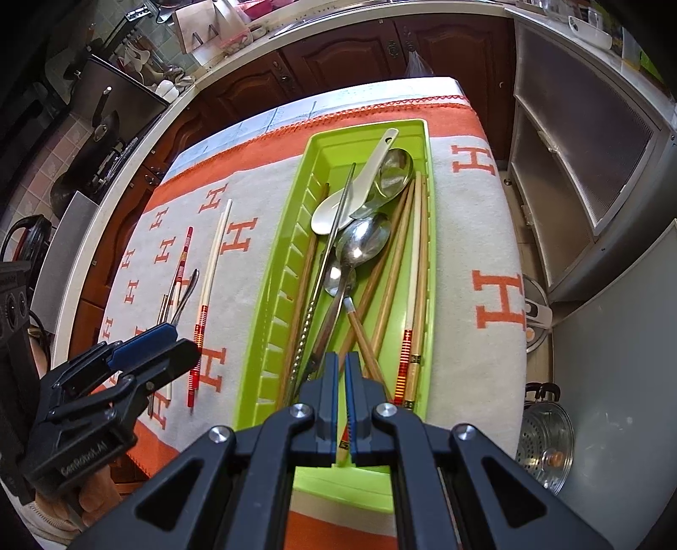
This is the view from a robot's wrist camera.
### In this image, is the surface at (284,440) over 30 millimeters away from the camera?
yes

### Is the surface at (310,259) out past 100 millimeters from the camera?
yes

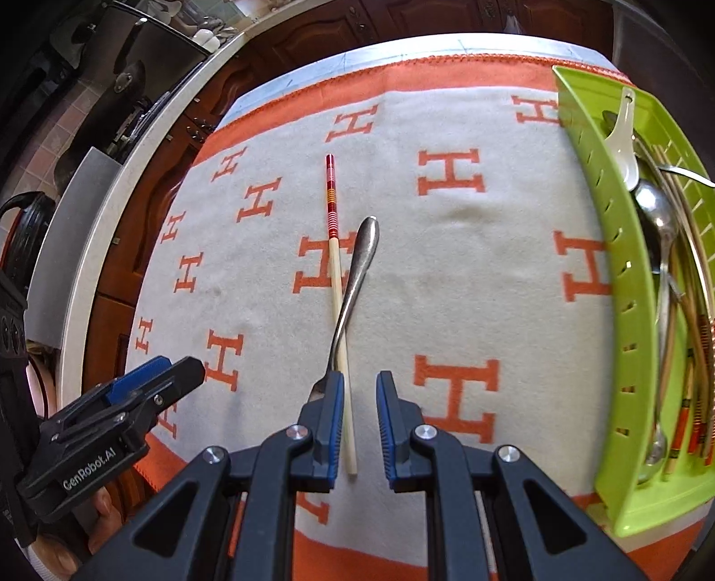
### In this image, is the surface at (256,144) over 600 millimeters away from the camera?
no

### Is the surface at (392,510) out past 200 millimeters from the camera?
no

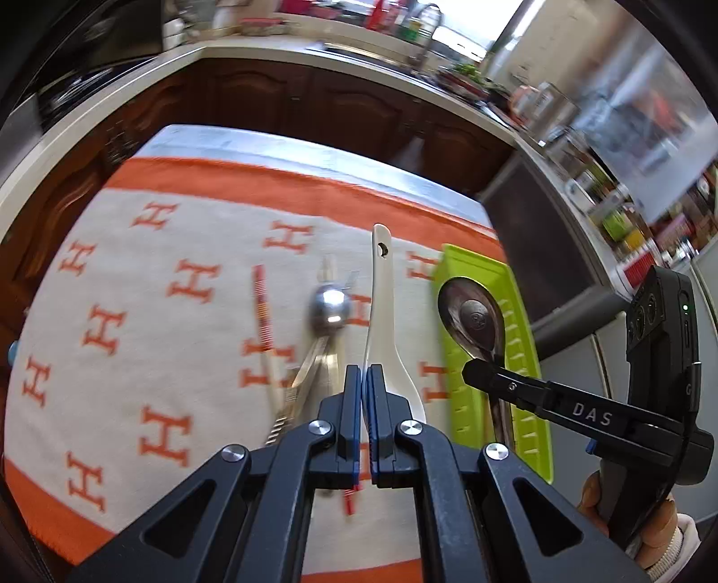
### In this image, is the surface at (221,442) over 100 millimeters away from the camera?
yes

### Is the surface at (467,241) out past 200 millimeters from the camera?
yes

